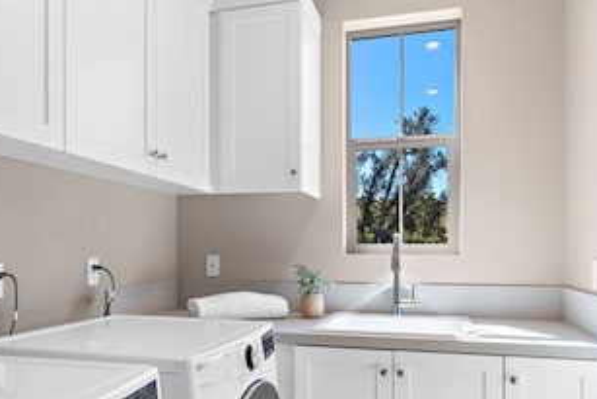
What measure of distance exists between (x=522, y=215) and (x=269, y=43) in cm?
133

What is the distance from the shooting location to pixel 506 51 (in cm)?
242

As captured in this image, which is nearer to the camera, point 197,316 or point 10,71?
point 10,71

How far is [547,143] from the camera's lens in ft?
7.67

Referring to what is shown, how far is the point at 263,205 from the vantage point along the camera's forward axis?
262cm

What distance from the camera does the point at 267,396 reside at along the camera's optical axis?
1.45m

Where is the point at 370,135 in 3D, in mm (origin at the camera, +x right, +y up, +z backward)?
(350, 306, -2635)

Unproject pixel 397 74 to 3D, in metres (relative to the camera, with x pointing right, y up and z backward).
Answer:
(0.48, 0.60, -2.64)

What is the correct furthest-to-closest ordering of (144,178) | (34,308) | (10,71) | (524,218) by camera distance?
(524,218) → (144,178) → (34,308) → (10,71)

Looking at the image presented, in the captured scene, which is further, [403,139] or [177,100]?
[403,139]

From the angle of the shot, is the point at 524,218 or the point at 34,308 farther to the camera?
the point at 524,218

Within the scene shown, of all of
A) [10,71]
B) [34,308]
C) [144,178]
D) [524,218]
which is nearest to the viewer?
[10,71]

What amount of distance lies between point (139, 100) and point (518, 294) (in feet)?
5.70

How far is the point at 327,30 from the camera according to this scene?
2.64m

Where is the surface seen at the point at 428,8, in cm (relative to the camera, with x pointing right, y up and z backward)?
(60, 87, -252)

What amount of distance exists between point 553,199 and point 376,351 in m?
1.09

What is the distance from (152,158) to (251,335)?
76 cm

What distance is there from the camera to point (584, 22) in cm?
211

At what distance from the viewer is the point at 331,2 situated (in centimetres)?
264

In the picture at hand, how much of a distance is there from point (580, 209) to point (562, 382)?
0.72 metres

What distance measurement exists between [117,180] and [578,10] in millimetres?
1948

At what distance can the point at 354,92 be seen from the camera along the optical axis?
8.78 ft

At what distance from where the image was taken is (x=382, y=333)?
73.9 inches
